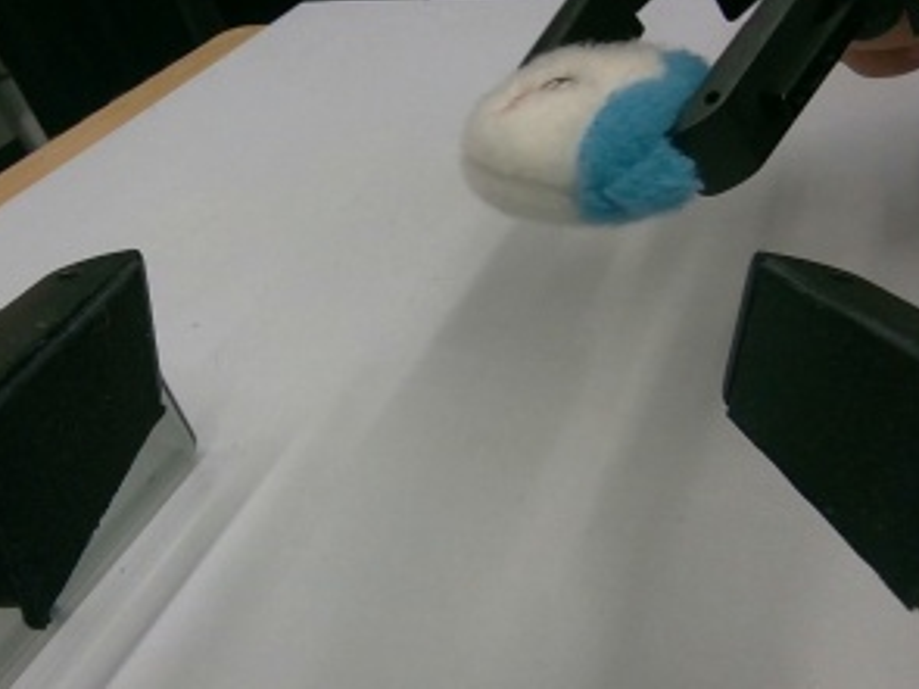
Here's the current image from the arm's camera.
- Estimate depth: the small felt toy. Use centimeters. Round it. Just the number.
= 14
- Is the small felt toy's width under 9.8cm? Write 1 for yes and 0 for no.
= 1
